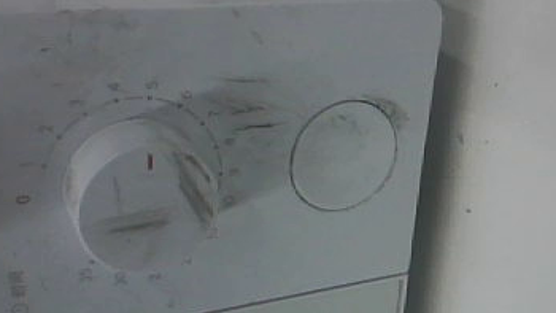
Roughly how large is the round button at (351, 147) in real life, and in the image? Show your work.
Physical size ≈ 3.5 cm
Opposite edges: (302, 197), (385, 114)
Apparent size = √((385 − 302)² + (197 − 114)²) = 117 px
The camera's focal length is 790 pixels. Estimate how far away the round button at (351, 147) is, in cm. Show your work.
Distance from the camera = focal length × physical size / apparent size = 790 × 3.5 / 117 = 23.6 cm
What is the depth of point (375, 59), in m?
0.225
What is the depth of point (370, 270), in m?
0.257
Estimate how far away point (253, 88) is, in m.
0.213
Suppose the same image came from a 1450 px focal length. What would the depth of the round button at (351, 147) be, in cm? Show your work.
Distance from the camera = focal length × physical size / apparent size = 1450 × 3.5 / 117 = 43.4 cm
